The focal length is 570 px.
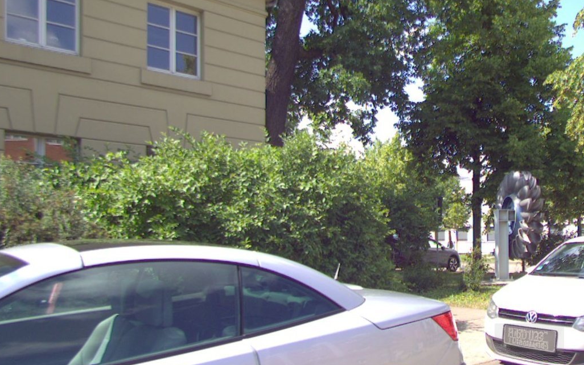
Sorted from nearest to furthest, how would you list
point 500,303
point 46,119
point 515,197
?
1. point 500,303
2. point 46,119
3. point 515,197

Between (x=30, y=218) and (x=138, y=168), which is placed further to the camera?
(x=138, y=168)

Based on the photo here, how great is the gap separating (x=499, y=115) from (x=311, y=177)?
50.1 feet

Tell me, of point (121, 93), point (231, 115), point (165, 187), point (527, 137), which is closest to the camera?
point (165, 187)

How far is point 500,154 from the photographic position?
19.1 meters

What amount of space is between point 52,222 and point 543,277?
5200mm

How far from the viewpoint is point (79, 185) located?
8132 mm

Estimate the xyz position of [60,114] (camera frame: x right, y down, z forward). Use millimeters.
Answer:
(-4401, -1227, 11623)

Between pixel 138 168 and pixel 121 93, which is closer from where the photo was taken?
pixel 138 168

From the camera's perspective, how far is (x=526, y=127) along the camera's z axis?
18.1 metres

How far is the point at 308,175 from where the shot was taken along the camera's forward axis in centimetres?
827

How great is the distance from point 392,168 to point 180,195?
108 ft

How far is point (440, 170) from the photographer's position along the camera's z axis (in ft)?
79.4

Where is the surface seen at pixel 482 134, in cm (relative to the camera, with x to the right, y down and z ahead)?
(671, -165, 1937)

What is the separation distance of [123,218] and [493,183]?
14.2m

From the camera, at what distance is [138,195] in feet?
24.5

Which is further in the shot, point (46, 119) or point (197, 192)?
point (46, 119)

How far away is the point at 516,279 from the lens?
5975 millimetres

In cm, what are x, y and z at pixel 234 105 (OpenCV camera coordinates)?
(-130, -174, 1385)

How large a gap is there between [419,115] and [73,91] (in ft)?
35.4

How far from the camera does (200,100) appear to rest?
13.3 metres

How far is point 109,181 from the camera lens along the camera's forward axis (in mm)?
9221

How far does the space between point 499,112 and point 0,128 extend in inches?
641
